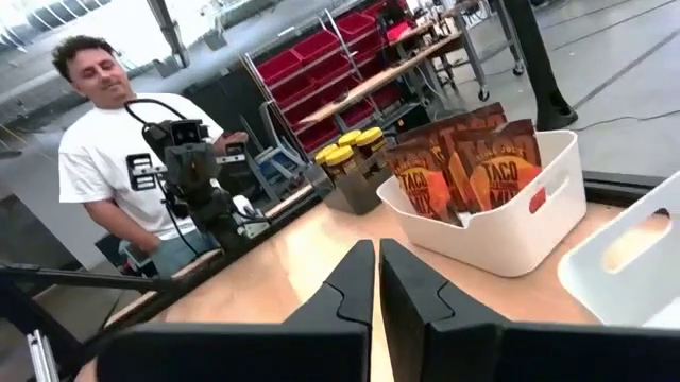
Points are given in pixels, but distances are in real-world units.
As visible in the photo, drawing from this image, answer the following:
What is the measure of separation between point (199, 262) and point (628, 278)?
0.825m

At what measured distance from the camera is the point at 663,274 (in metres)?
0.217

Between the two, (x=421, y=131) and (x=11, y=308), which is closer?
(x=421, y=131)

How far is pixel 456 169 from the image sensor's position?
14.88 inches

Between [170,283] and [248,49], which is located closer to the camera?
[170,283]

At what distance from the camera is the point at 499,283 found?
31.5 centimetres

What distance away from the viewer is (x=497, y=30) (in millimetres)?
4123

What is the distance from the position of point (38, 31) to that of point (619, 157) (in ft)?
18.149

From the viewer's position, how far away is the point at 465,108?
3.611 meters

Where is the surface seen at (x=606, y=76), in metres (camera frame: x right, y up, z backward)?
(2.027, 0.883, -2.600)

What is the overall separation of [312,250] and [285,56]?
4223 mm

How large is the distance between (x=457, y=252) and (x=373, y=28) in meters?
4.589

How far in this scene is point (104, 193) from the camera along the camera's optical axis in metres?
1.017

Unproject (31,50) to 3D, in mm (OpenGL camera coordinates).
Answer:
(-3571, 1633, -3915)

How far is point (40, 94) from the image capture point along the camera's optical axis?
4.145 metres

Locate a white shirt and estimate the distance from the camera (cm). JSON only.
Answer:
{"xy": [103, 153], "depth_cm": 99.7}

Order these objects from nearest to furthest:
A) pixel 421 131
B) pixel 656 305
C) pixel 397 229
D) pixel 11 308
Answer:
pixel 656 305 < pixel 421 131 < pixel 397 229 < pixel 11 308

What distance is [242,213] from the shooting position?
0.836m
